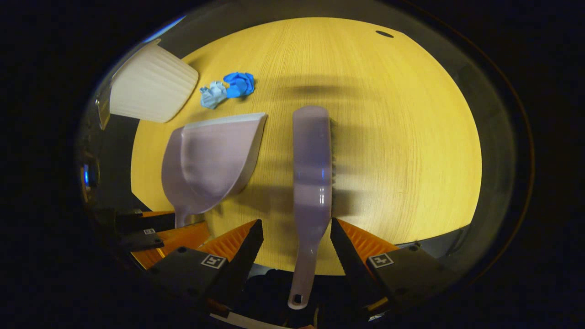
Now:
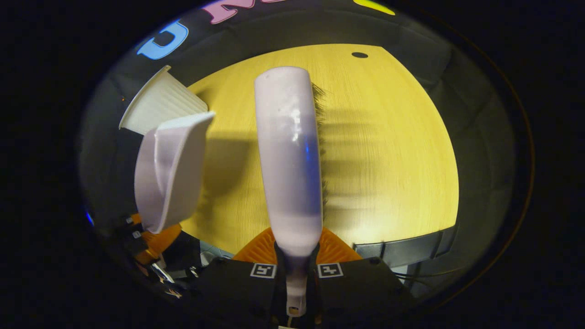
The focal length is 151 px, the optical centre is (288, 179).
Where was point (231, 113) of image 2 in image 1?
hidden
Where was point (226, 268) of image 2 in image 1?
on the gripper
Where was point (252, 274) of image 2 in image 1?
on the gripper
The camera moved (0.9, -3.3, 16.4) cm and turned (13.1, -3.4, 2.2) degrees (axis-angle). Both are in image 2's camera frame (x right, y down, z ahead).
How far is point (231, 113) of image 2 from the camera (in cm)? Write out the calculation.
Match in image 1: hidden, so can't triangulate
Depth ~ 30.1 cm
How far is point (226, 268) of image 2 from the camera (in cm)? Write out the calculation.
Match in image 1: it moves with the camera, so can't triangulate
Depth ~ 6.5 cm
